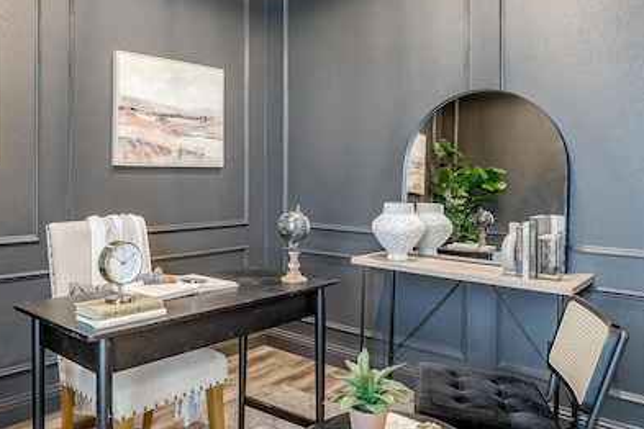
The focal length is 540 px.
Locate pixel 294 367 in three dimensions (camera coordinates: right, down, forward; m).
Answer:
(-0.20, 1.03, 3.76)

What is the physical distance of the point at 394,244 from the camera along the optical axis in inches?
123

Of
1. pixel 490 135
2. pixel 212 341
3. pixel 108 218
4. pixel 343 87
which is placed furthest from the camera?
pixel 343 87

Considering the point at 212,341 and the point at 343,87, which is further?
the point at 343,87

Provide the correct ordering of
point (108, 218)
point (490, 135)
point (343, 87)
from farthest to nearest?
point (343, 87) > point (490, 135) > point (108, 218)

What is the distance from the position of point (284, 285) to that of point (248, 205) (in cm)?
174

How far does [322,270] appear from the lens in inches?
155

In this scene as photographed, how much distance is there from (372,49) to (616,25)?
1.36m

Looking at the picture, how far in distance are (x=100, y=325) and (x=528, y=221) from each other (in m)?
2.04

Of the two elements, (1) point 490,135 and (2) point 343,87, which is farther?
(2) point 343,87

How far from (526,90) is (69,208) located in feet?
8.43

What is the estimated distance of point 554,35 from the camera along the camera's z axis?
2.89 m

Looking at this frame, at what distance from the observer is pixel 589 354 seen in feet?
6.54

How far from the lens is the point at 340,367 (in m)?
3.80

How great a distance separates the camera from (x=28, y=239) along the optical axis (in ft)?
8.94

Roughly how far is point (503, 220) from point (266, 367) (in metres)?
1.80

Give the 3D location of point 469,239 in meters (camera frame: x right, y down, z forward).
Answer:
(0.82, 0.14, 3.21)

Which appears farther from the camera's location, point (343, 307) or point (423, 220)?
point (343, 307)

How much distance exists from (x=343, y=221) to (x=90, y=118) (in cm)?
178

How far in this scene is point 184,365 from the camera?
218 centimetres

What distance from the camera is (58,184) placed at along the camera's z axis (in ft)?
9.35

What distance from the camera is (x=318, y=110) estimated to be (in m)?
3.85

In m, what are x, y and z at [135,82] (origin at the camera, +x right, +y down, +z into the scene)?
(-1.14, -0.80, 3.18)
